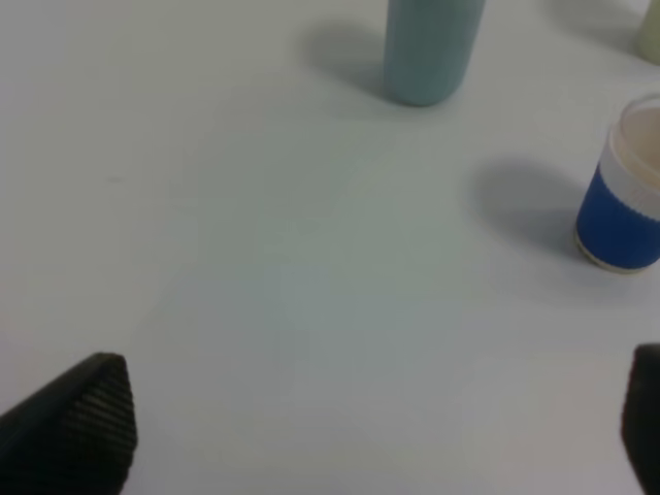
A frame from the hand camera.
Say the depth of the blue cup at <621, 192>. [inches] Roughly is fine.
13

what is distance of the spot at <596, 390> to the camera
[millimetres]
328

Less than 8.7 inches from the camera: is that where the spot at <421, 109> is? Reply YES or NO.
NO

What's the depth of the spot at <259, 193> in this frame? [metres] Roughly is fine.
0.40

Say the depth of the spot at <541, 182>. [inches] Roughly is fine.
16

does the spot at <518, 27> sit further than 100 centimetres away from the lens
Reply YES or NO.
NO

